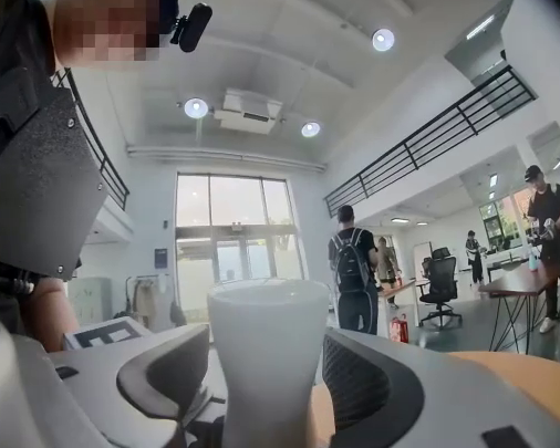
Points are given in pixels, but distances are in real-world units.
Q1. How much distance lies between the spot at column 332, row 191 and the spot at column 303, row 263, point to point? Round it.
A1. Straight line: 3.5 m.

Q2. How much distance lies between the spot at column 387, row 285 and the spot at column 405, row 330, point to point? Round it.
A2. Straight line: 0.9 m.

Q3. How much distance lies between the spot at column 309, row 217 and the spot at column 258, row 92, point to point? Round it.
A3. Straight line: 5.3 m.

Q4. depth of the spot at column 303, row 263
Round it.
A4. About 6.6 m.

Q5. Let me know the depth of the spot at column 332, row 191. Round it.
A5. About 7.5 m from the camera.

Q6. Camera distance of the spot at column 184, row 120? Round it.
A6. I'd say 5.2 m.

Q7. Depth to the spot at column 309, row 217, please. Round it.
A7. 7.3 m.

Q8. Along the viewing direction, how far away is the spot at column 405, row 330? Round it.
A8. Maybe 2.2 m.

